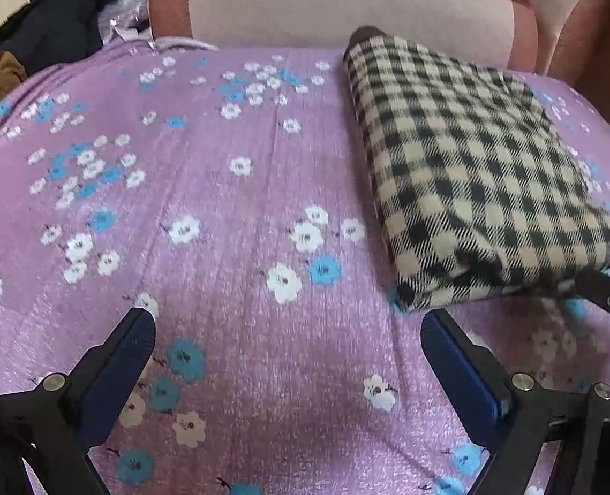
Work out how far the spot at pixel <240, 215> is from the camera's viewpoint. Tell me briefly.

About 244 millimeters from the camera.

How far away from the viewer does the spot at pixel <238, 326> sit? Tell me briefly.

Estimated at 191 millimeters.

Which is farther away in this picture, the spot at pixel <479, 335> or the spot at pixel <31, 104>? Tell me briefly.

The spot at pixel <31, 104> sits farther back.

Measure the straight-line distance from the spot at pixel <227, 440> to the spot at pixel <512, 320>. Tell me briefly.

roughly 196 millimeters

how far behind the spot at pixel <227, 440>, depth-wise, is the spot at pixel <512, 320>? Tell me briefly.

Something like 49 millimeters.

